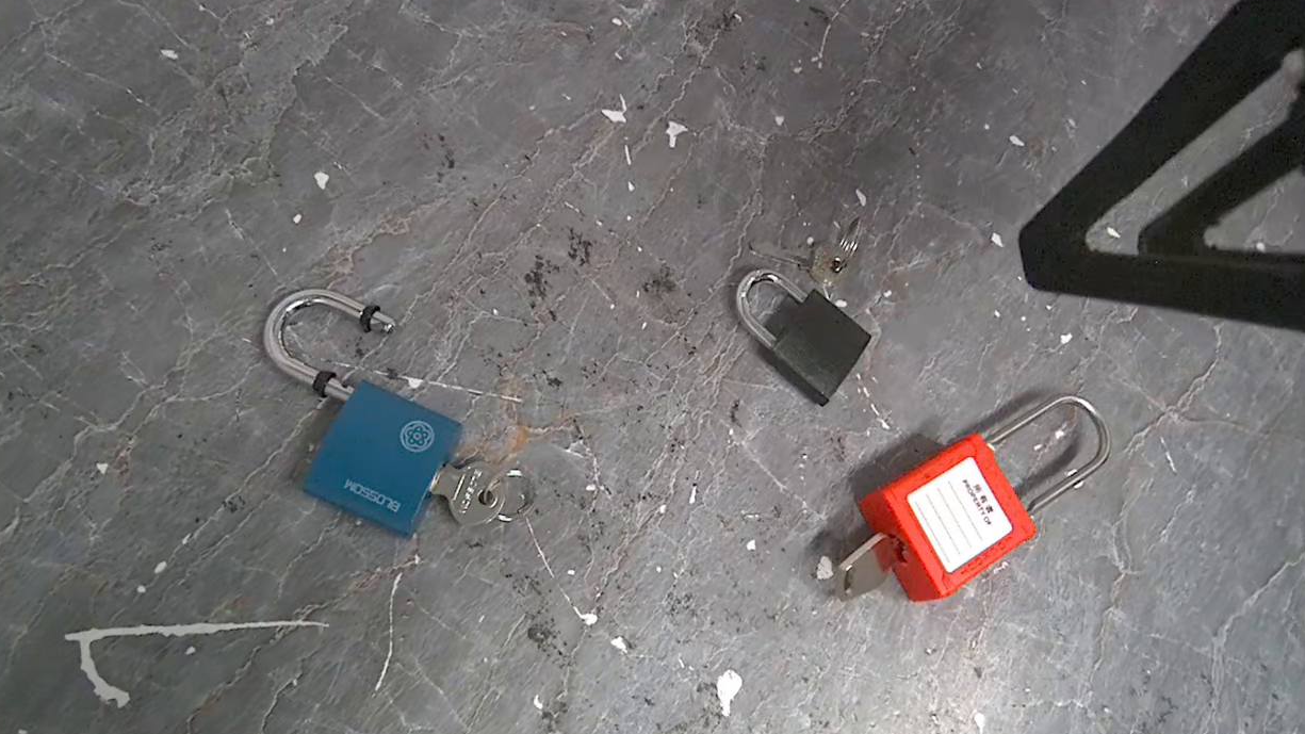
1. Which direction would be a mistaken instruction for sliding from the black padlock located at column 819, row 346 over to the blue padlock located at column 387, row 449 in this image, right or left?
Right
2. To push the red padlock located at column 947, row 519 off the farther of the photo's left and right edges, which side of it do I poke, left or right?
Right
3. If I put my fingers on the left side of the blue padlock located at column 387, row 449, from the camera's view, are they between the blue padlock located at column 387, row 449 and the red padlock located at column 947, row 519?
No
